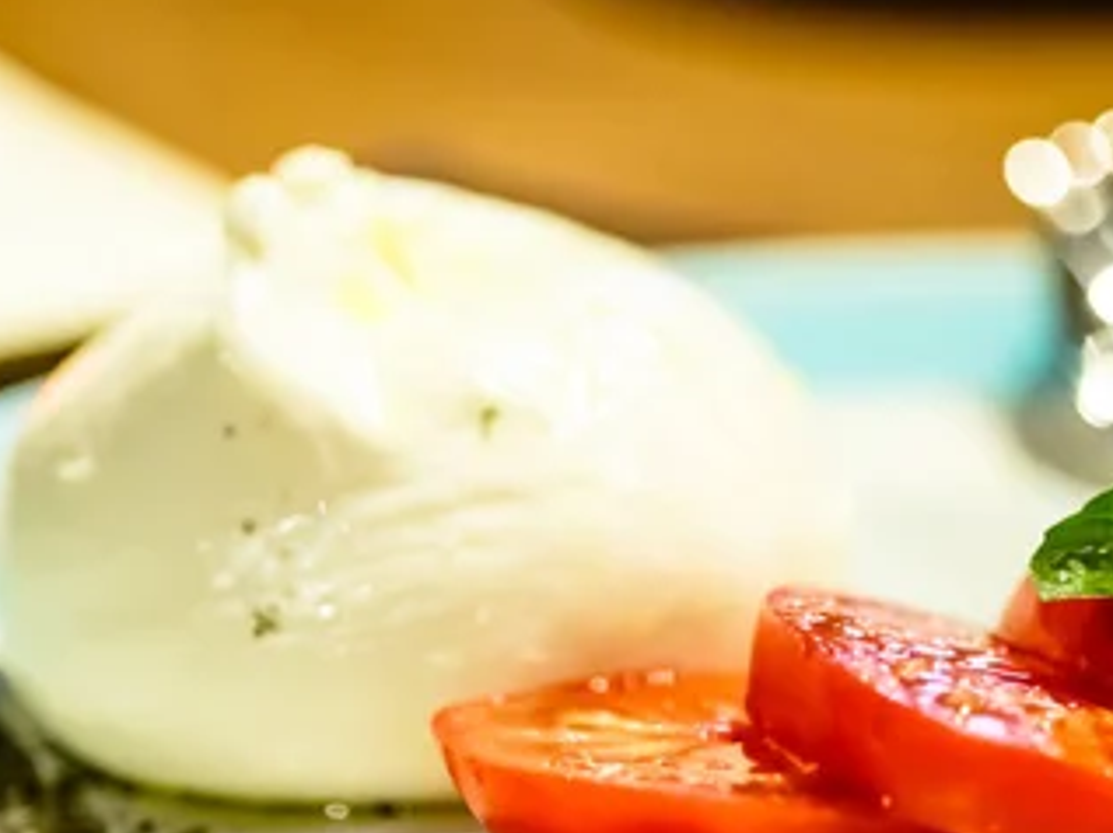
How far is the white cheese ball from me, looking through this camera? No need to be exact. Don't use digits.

Four hundred fifty-nine millimetres.

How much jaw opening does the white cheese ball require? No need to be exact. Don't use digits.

Ninety-one millimetres.

